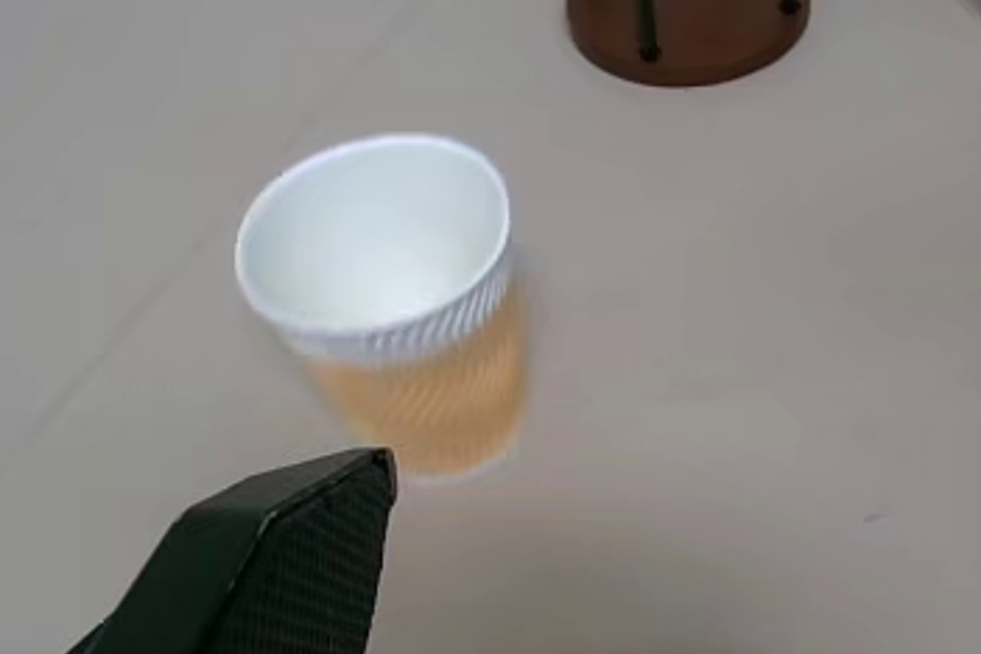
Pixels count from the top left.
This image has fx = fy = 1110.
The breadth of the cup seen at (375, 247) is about 7 centimetres.
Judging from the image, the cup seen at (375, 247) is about 9 centimetres long.
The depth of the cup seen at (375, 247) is 33 centimetres.
